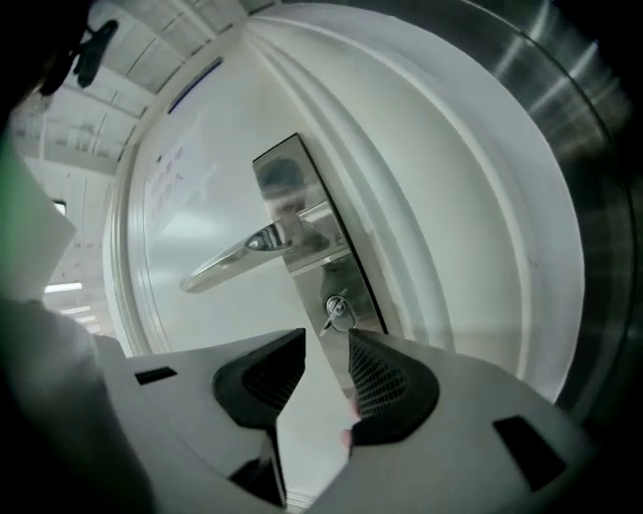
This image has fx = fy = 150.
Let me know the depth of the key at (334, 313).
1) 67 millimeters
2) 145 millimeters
2

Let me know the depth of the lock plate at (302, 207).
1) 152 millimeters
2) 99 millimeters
1

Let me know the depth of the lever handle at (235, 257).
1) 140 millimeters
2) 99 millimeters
2

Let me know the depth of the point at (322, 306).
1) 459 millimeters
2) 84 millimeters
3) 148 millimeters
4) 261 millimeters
3

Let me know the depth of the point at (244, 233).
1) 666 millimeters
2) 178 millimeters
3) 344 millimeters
2

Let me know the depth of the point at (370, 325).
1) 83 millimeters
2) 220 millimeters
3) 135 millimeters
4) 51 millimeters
3

